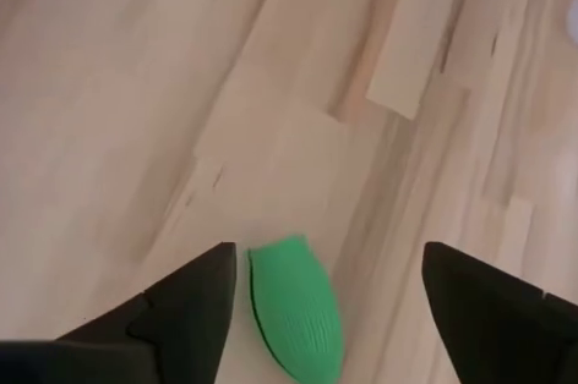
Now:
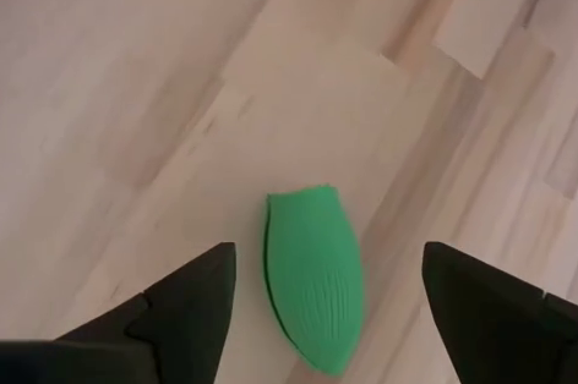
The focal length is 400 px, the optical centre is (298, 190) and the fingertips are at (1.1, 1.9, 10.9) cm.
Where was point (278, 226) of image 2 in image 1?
[260, 276]
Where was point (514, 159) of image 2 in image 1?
[452, 183]
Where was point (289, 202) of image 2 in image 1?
[266, 254]
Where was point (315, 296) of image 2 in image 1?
[300, 330]
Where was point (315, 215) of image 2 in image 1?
[289, 262]
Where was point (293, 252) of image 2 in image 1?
[276, 296]
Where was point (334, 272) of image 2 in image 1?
[312, 308]
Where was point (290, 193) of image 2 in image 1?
[266, 246]
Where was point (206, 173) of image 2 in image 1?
[192, 238]
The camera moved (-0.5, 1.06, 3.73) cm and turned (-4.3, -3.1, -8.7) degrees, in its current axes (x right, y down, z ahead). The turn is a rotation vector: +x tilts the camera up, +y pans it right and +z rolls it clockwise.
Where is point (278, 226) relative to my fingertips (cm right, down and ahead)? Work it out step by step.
In image 1: (260, 276)
Lens distortion: small
With the camera's turn undone = (260, 276) rotated by (4.3, 3.1, 8.7) degrees = (272, 240)
Disparity in y = 240 − 226 = 14 px
Pixels from centre = 240 − 190 = 50 px
Depth = (focal length × move down − pixels from centre × move ahead) / disparity = (400 × 1.06 − 50 × 3.73) / 14 = (424 − 186.5) / 14 = 237.5 / 14 = 17.0 cm
Right of the camera = (x − centre x) × depth / focal length = (278 − 298) × 17.0 / 400 = -0.8 cm
Down from the camera = (y − centre y) × depth / focal length = (226 − 190) × 17.0 / 400 = 1.5 cm
From the fingertips = (right, down, depth) − fingertips = (-0.8, 1.5, 17.0) − (1.1, 1.9, 10.9) = (-1.9, -0.4, 6.1) cm
Between the fingers? no
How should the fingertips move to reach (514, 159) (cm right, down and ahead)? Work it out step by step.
In image 1: (452, 183)
Lens distortion: small
With the camera's turn undone = (452, 183) rotated by (4.3, 3.1, 8.7) degrees = (479, 178)
Disparity in x = 479 − 514 = -35 px
Pixels from centre = 479 − 298 = 181 px
Depth = (focal length × move right − pixels from centre × move ahead) / disparity = (400 × (-0.5) − 181 × 3.73) / (-35) = (-200 − 675.13) / (-35) = -875.13 / (-35) = 25.0 cm
Right of the camera ≈ 13.7 cm
Down from the camera ≈ -2.0 cm
From the fingertips = (right, down, depth) − fingertips = (13.7, -2.0, 25.0) − (1.1, 1.9, 10.9) = (12.6, -3.9, 14.1) cm
Between the fingers? no
